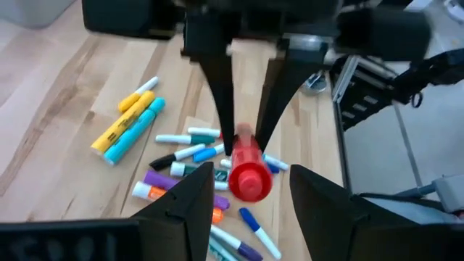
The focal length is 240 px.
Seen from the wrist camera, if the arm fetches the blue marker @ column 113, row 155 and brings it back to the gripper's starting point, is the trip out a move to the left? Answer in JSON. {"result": "yes"}
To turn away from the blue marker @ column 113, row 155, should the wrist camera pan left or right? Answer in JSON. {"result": "right"}
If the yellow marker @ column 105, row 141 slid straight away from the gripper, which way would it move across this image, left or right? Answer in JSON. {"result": "left"}
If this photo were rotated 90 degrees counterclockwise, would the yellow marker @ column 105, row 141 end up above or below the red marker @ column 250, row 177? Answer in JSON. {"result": "below"}
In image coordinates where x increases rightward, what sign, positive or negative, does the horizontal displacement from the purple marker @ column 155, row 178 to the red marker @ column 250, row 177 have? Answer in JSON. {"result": "positive"}
